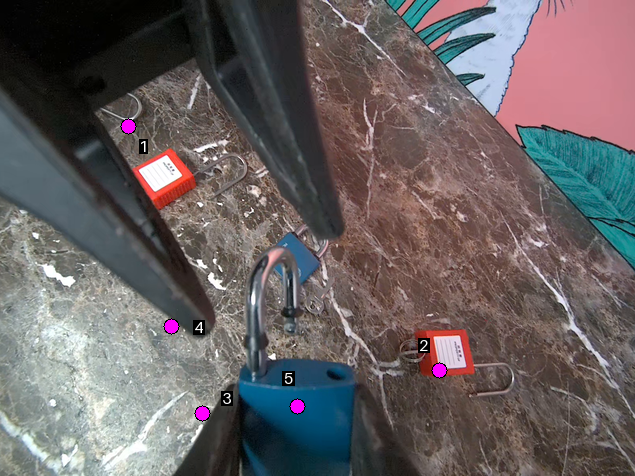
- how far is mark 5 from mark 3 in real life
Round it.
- 18 cm
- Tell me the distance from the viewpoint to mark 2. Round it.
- 26 cm
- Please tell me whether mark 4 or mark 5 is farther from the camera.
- mark 4
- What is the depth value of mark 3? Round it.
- 21 cm
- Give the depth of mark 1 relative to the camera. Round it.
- 28 cm
